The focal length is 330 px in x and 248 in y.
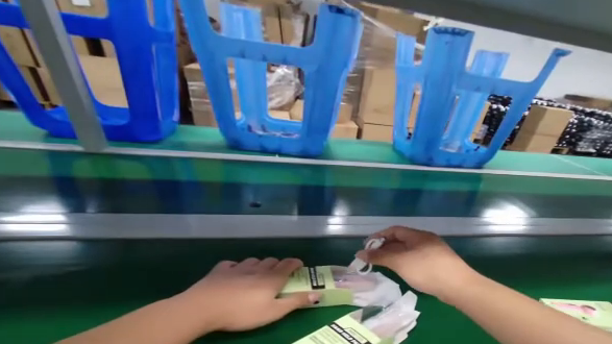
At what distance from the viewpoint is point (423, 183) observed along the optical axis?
105.6 centimetres

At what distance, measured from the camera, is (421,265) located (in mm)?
275

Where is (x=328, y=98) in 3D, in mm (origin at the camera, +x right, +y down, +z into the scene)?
(64, -236, 906)

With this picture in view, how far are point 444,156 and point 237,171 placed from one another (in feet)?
2.10

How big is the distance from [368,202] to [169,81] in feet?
2.47

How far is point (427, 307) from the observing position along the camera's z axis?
1.119ft

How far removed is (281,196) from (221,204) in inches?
7.49

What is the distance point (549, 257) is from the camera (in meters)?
1.33

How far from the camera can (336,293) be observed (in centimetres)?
35.2

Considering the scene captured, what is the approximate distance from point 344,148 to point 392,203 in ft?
0.99

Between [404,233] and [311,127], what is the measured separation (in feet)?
2.18

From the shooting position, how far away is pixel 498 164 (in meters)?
1.42

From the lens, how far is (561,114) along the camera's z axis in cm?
429.9

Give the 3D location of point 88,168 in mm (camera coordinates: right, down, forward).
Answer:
(-537, 4, 994)

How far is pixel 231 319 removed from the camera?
0.904ft

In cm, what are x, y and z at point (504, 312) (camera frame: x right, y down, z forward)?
(14.8, 13.8, 20.2)

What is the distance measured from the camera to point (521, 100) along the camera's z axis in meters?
0.90
